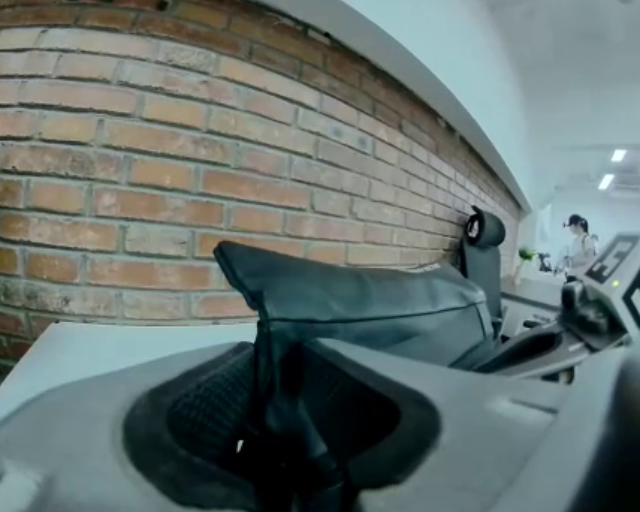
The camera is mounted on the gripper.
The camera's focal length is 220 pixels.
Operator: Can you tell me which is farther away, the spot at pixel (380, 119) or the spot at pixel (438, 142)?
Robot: The spot at pixel (438, 142)
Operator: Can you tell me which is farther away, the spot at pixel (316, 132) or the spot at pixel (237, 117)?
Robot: The spot at pixel (316, 132)
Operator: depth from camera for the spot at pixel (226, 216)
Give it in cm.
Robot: Approx. 38.6 centimeters
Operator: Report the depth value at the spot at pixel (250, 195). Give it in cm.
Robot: Approx. 40.7 centimeters
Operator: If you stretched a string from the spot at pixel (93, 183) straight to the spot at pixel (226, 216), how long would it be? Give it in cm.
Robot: Approx. 24.1 centimeters
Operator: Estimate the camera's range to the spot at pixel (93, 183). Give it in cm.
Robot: Approx. 23.9 centimeters
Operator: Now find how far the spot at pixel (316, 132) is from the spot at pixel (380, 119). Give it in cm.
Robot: Approx. 24.5 centimeters
